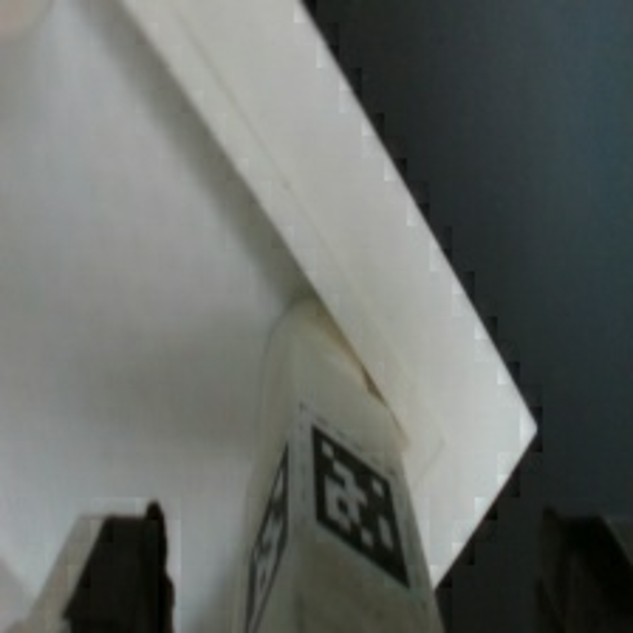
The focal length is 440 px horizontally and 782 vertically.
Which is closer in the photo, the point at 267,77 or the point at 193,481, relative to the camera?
the point at 267,77

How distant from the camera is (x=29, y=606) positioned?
6.35 inches

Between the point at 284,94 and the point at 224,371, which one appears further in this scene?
the point at 224,371

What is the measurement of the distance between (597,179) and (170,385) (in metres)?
0.146

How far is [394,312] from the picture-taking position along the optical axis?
4.71 inches

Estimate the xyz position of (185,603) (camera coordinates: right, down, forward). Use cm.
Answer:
(-5.0, 6.1, 16.6)

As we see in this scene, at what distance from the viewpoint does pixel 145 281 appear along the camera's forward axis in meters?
0.141

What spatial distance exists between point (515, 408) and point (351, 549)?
0.232ft

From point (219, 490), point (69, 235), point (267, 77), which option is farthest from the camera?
point (219, 490)

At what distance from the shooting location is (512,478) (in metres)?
0.168

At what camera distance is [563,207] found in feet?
0.487

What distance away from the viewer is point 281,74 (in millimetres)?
105

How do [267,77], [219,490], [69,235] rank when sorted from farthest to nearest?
1. [219,490]
2. [69,235]
3. [267,77]

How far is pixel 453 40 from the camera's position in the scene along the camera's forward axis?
13.5 centimetres

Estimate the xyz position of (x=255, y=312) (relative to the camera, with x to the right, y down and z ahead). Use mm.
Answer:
(-21, 0, 145)

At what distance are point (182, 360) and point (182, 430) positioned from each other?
0.048 ft

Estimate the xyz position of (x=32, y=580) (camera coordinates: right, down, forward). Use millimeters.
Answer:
(-103, 54, 159)

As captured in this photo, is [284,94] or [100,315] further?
[100,315]

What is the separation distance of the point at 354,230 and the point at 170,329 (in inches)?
2.61

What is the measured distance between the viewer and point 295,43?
10.4cm

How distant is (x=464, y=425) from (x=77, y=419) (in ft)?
0.405

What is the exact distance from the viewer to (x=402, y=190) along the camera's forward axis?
0.370 ft

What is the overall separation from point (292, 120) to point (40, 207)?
82mm
